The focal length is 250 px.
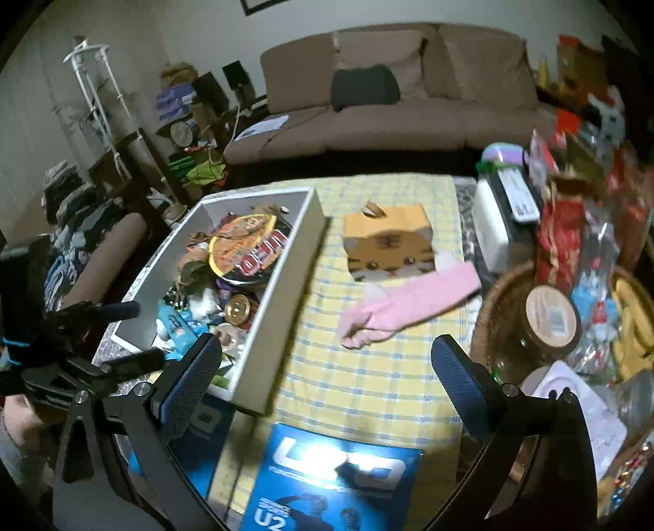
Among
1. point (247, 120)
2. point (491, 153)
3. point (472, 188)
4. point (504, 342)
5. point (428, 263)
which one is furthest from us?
point (247, 120)

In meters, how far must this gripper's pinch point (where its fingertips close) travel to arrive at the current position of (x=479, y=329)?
0.218

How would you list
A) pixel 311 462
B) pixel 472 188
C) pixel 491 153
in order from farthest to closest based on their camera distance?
1. pixel 472 188
2. pixel 491 153
3. pixel 311 462

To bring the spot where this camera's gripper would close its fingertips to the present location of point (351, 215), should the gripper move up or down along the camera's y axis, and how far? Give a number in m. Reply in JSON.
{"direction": "up", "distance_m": 0.111}

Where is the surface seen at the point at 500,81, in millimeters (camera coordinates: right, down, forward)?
(974, -1011, 869)

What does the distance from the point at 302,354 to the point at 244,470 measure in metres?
0.203

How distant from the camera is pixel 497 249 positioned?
315mm

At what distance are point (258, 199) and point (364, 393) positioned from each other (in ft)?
1.402

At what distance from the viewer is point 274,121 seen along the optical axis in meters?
1.300

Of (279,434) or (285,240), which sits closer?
(279,434)

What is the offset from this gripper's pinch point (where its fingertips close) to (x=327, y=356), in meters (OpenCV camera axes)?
(0.002, 0.100, 0.224)

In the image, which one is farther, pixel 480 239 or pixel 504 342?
pixel 480 239

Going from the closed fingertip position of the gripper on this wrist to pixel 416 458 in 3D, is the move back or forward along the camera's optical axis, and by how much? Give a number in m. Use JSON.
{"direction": "forward", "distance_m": 0.057}

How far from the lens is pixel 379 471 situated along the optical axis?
0.186m

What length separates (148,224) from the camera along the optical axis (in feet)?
3.470

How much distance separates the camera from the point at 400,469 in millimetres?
182

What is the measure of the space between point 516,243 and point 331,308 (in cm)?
30.7

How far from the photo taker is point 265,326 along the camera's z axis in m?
0.315

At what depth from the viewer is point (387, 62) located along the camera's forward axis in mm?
1041

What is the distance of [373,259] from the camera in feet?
1.254

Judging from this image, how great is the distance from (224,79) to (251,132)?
0.880 metres

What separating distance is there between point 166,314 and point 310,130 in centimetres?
104.0

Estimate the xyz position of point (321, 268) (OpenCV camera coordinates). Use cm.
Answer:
(-0.6, 0.9, 46.3)

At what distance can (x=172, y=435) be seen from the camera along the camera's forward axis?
0.198 feet

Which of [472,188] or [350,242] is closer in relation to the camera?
[350,242]

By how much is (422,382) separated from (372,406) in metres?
0.073

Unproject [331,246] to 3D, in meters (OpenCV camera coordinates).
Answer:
(0.012, -0.034, 0.498)
